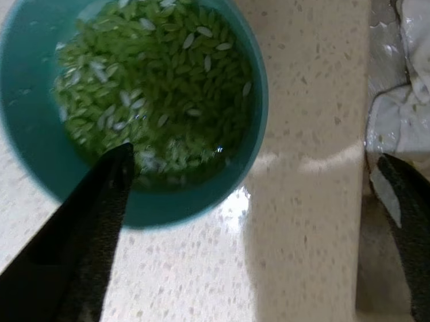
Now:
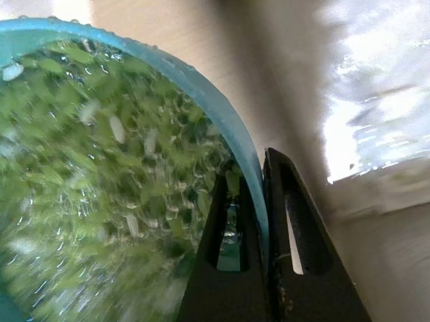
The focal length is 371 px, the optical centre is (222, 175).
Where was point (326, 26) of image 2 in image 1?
out of view
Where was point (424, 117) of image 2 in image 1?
out of view
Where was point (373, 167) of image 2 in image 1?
[384, 149]
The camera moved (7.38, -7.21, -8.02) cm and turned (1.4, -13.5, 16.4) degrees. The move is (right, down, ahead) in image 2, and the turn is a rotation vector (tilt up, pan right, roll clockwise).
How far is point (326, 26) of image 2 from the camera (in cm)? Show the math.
In image 1: out of view, so can't triangulate
Depth by eye: about 38.8 cm
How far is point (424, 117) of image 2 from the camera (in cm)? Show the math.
In image 1: out of view, so can't triangulate
Depth by eye: about 40.1 cm
